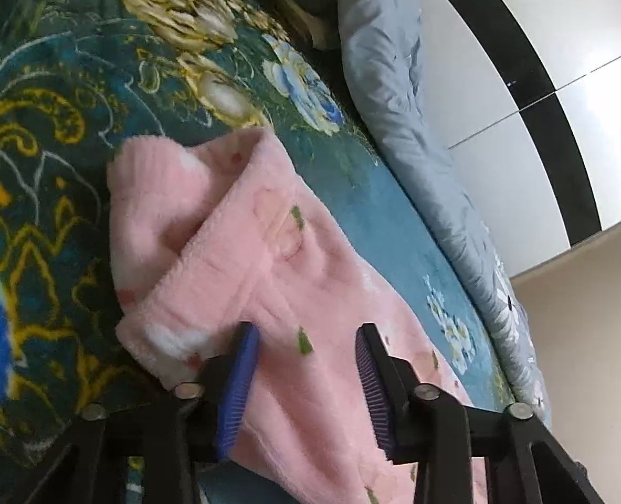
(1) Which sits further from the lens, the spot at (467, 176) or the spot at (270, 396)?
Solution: spot at (467, 176)
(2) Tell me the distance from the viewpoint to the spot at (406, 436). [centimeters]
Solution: 6.7
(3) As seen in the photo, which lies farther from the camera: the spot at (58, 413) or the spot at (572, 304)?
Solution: spot at (572, 304)
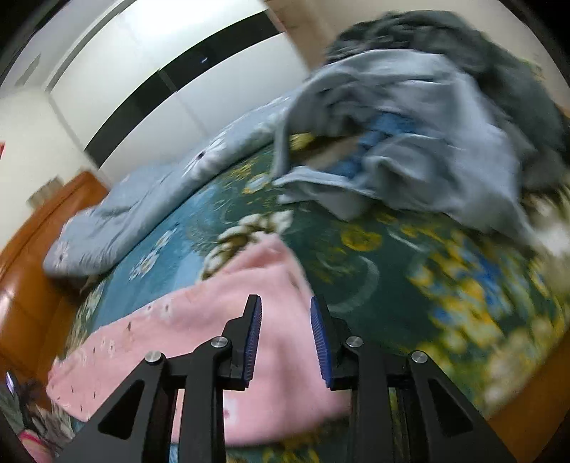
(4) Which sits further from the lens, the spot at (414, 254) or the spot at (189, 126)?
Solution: spot at (189, 126)
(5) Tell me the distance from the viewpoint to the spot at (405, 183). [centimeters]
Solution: 18.1
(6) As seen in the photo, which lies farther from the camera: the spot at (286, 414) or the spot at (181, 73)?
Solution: spot at (181, 73)
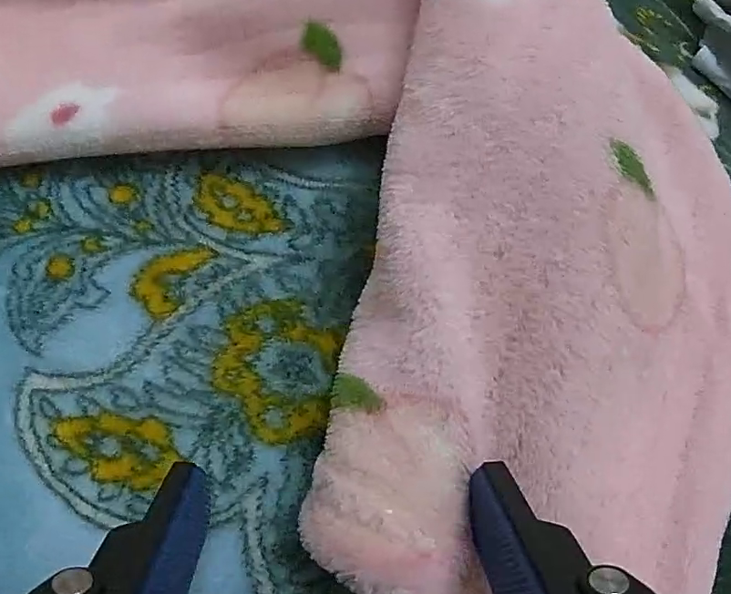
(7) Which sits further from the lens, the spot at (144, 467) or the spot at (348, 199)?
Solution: spot at (348, 199)
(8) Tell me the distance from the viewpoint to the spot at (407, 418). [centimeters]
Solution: 11.1
